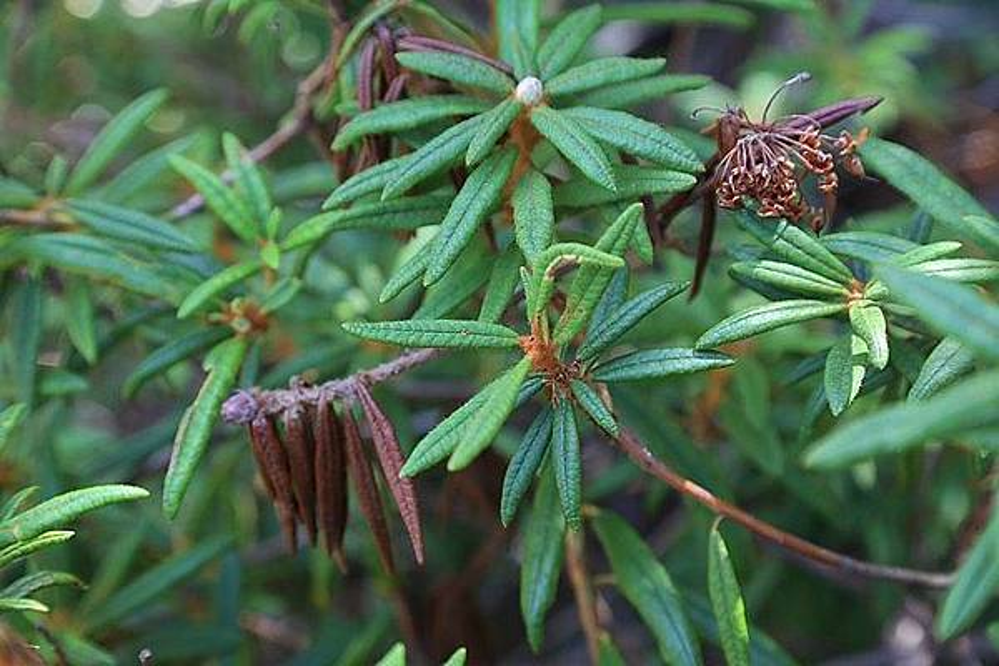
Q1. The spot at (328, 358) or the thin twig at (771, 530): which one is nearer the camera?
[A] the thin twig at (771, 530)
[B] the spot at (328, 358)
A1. A

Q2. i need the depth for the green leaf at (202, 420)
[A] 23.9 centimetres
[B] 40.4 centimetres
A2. B

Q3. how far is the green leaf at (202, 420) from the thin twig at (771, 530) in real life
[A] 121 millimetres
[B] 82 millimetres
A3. A

